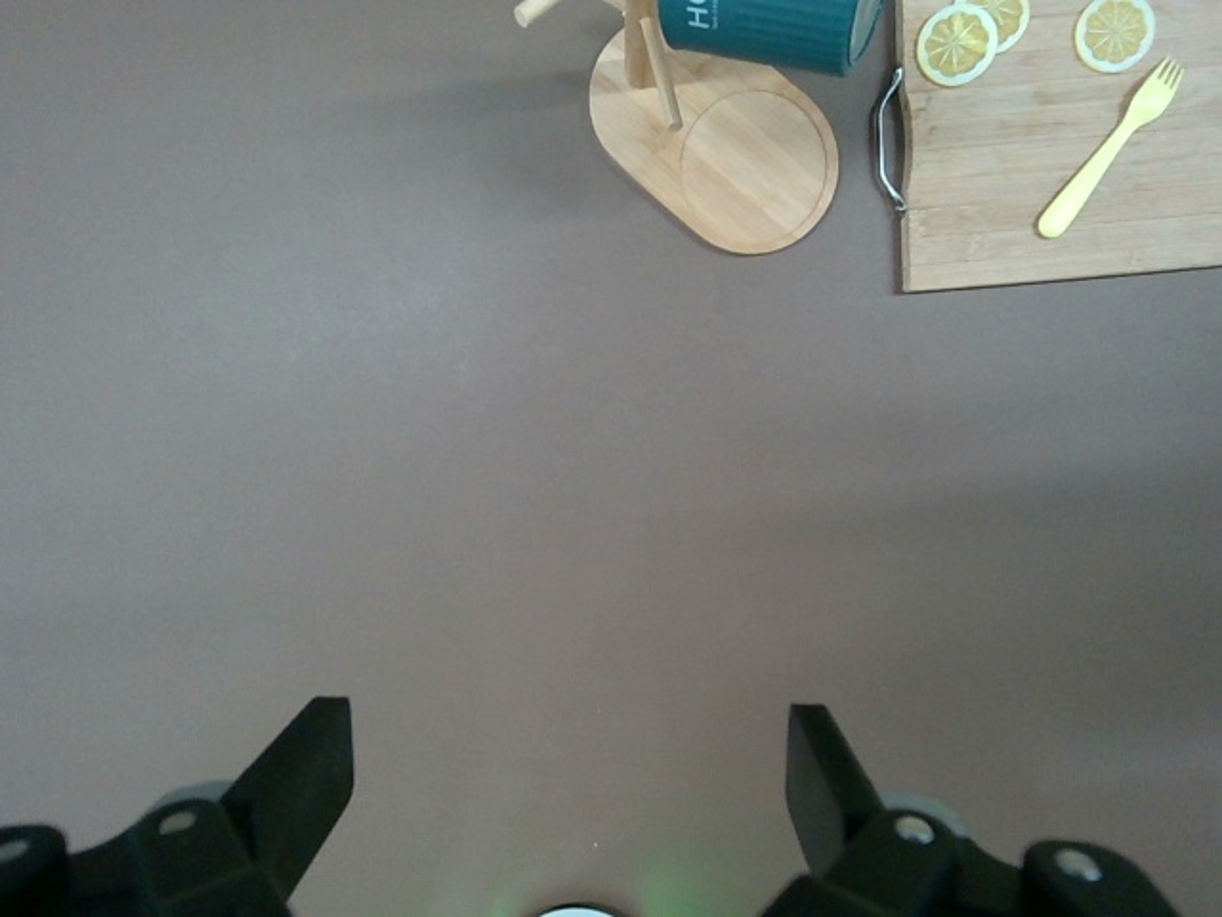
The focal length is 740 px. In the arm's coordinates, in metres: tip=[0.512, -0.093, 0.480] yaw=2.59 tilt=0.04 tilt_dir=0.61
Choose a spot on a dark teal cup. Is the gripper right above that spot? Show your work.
Dark teal cup: at (821, 37)
Where the gripper would land: (613, 470)
Gap right in the image ≈ 0.112 m
Gap up in the image ≈ 0.247 m
Image right, in the arm's axes = (cos(yaw), sin(yaw)) = (cos(2.59), sin(2.59)) = (-0.852, 0.524)
Image up, in the arm's axes = (-sin(yaw), cos(yaw)) = (-0.524, -0.852)
Move = gap right × image right + gap up × image up = 0.112 × (-0.852, 0.524) + 0.247 × (-0.524, -0.852) = (-0.225, -0.152) m
New position = tip + move = (0.512, -0.093) + (-0.225, -0.152) = (0.287, -0.245) m
Length of the move = √((-0.225)² + (-0.152)²) = 0.272 m
Lined up (within 0.02 m)? 0.272 ≥ 0.02, so no
